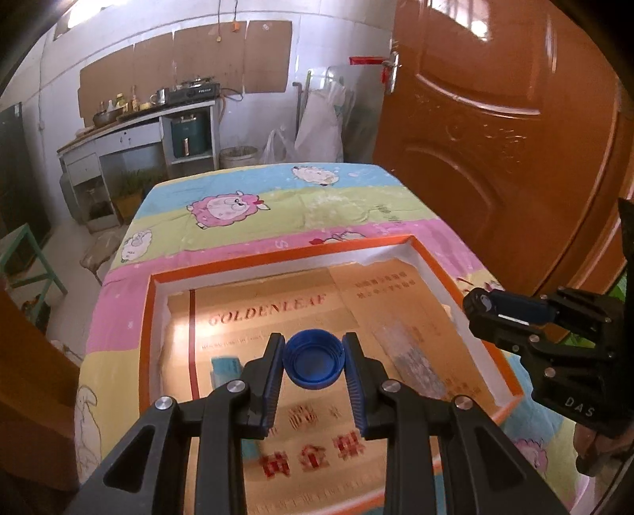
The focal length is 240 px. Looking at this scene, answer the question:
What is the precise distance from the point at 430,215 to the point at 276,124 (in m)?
1.708

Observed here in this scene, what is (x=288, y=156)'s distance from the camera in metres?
1.151

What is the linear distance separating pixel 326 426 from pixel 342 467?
0.035 m

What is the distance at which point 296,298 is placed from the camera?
0.236 m

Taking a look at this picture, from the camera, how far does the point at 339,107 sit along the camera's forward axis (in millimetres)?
1105

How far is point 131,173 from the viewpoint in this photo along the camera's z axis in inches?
51.73

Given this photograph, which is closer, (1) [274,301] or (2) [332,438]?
(2) [332,438]

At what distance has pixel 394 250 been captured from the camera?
28.4 cm

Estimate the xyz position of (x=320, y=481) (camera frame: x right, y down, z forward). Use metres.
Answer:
(0.004, 0.143, 0.125)

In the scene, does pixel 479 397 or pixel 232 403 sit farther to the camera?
pixel 479 397

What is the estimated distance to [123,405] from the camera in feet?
0.448

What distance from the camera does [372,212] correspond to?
1.230ft

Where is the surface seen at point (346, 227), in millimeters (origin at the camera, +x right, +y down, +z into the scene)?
(45, -70, 336)

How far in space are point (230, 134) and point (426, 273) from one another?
1852 mm

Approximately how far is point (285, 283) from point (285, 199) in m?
0.184

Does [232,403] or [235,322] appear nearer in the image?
[232,403]

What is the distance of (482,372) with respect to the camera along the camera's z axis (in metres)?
0.187
